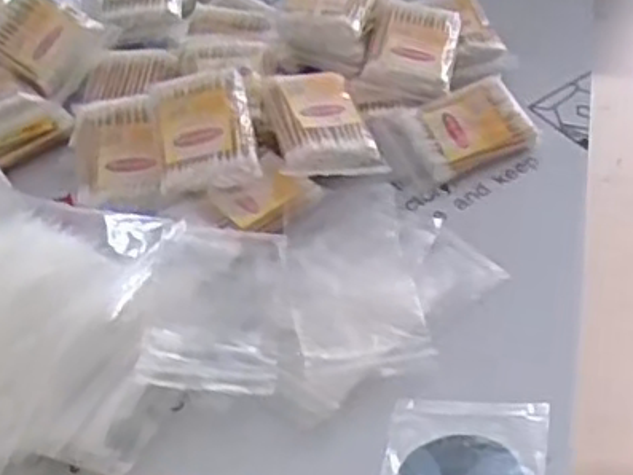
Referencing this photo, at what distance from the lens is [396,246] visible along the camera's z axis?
0.52 meters

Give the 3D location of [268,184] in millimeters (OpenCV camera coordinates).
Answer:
(-27, -31, 546)

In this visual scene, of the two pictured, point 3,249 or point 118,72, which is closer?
point 3,249

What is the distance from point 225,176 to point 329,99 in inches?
3.31

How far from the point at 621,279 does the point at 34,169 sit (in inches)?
14.74

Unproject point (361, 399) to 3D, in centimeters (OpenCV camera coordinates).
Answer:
(2.2, 8.0, 45.7)

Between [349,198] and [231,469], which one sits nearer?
[231,469]

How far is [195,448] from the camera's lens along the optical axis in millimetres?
456

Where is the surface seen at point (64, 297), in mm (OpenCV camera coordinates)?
(-122, 30, 480)

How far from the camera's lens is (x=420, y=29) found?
24.31 inches

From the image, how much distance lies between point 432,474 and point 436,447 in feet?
0.05

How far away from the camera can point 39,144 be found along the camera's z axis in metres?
0.63

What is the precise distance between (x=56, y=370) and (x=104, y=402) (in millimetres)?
27

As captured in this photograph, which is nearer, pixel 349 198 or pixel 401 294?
pixel 401 294

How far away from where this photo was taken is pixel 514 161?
1.841 ft

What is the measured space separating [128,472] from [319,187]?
0.20 m

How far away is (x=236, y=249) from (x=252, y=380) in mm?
82

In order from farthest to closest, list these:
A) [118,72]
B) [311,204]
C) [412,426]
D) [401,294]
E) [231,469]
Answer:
1. [118,72]
2. [311,204]
3. [401,294]
4. [231,469]
5. [412,426]

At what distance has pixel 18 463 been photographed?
0.45 meters

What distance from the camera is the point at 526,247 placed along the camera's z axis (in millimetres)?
516

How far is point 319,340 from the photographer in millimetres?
474

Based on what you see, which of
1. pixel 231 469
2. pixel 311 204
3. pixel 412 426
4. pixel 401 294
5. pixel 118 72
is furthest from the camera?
pixel 118 72

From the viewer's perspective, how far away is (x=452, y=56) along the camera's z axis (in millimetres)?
598
